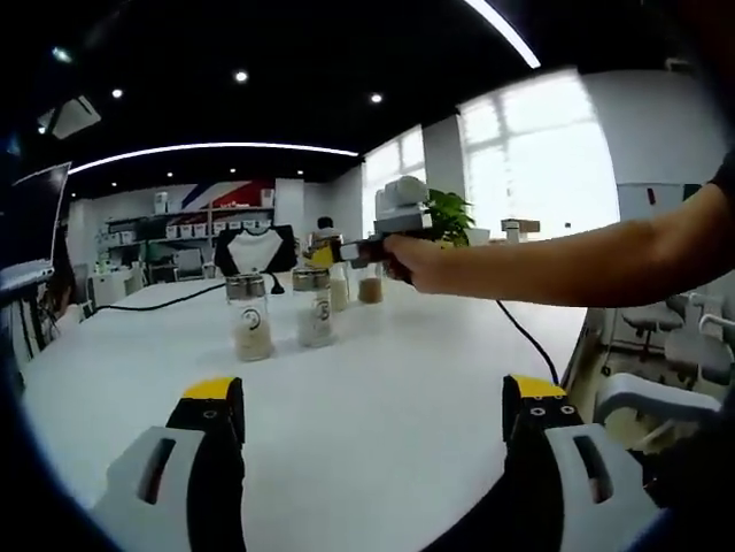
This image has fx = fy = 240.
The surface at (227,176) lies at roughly 424 cm from the camera.
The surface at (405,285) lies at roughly 68 cm from the camera.
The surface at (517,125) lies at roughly 186 cm from the camera.
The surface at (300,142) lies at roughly 383 cm from the camera.
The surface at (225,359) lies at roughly 21 cm from the camera.
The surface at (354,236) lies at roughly 476 cm from the camera.
